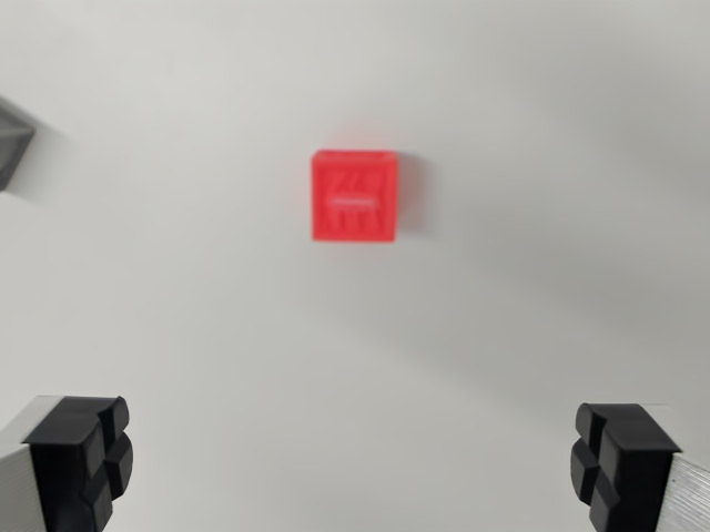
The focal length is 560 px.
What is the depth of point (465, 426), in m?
0.452
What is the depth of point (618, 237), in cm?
41.2
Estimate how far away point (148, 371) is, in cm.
43.8
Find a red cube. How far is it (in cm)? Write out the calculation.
Pixel: (353, 182)
Edges: (312, 196), (396, 196)
Apparent span = 396 - 312 = 84 px
Real span ≈ 5.3 cm
Depth = focal length · real span / apparent span = 560 · 5.3 / 84 = 35.3 cm
